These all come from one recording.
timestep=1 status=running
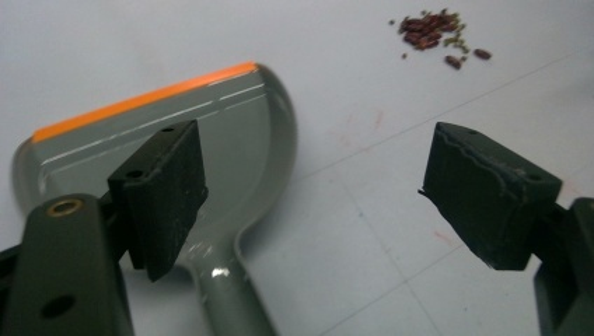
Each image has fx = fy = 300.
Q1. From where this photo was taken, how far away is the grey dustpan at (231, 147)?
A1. about 223 millimetres

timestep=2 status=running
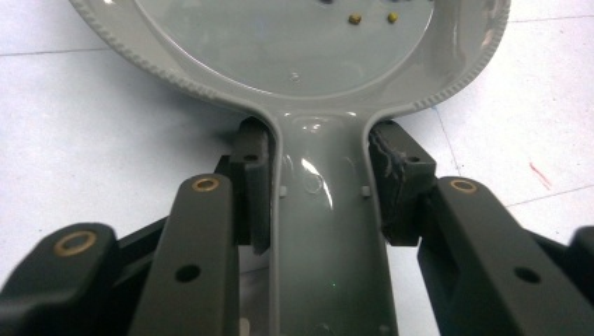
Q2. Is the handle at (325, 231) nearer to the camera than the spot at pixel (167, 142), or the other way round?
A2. the handle at (325, 231)

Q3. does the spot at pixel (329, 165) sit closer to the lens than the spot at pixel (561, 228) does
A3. yes

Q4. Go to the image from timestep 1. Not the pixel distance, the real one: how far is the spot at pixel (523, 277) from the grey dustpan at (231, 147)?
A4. about 212 millimetres

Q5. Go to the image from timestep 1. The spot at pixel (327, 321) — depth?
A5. about 172 millimetres

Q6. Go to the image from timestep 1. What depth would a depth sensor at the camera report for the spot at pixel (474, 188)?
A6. about 83 millimetres

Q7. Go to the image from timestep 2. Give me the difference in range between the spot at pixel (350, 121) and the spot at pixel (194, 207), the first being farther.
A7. about 29 millimetres

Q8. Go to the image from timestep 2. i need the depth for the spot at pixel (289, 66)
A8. about 112 millimetres

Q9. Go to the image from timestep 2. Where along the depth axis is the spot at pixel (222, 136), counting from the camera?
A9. about 112 millimetres

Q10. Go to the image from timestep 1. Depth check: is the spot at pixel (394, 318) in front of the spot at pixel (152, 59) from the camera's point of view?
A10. yes

